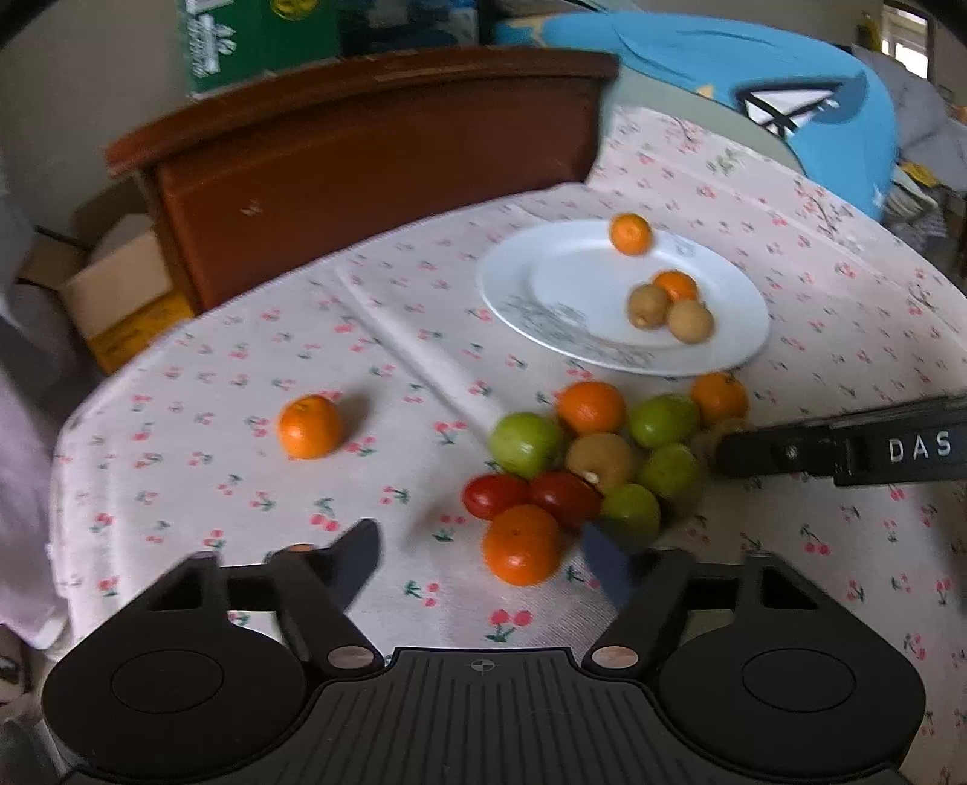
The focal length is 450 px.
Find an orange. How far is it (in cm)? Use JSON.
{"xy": [310, 426], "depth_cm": 19.9}
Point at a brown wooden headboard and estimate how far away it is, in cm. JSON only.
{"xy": [270, 176], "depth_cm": 28.1}
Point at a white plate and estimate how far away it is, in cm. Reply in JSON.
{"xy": [559, 282], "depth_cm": 30.8}
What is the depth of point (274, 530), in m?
0.182
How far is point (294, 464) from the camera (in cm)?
20.9
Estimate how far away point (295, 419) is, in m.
0.199
